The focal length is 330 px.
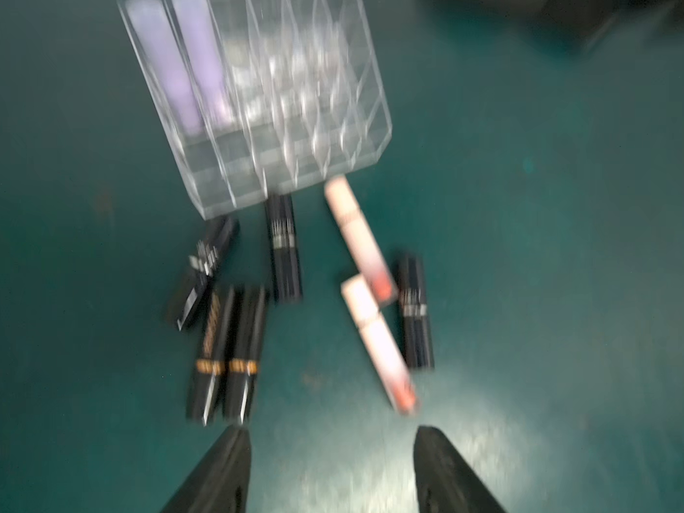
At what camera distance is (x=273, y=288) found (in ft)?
0.766

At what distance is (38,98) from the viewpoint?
230 millimetres

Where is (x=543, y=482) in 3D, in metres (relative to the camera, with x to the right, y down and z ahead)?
(0.146, 0.154, 0.242)

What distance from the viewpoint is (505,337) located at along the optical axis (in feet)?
0.854

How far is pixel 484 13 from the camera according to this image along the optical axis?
0.325 meters

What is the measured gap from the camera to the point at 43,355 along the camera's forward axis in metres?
0.199

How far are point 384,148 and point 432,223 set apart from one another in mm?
70

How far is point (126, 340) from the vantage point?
209mm

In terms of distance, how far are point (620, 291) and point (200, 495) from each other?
350 millimetres

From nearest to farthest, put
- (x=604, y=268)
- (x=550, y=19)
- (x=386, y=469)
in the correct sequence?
(x=386, y=469) → (x=604, y=268) → (x=550, y=19)

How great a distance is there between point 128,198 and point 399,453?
0.252 m

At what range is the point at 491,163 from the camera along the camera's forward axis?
11.46 inches

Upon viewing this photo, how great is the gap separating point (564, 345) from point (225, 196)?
28.6 centimetres

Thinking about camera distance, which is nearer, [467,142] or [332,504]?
[332,504]

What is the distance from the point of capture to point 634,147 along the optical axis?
0.326 m

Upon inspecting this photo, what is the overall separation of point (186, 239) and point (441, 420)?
21.9cm

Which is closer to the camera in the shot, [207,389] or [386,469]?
[207,389]

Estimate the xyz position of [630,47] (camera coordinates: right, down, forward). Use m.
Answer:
(0.301, -0.205, 0.353)

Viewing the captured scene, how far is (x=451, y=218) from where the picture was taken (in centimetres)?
27.3

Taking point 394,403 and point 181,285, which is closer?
point 181,285

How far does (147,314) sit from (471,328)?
23.4 centimetres

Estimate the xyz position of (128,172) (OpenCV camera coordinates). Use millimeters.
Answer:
(-153, -57, 232)

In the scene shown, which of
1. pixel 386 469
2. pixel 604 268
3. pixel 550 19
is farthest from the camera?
pixel 550 19
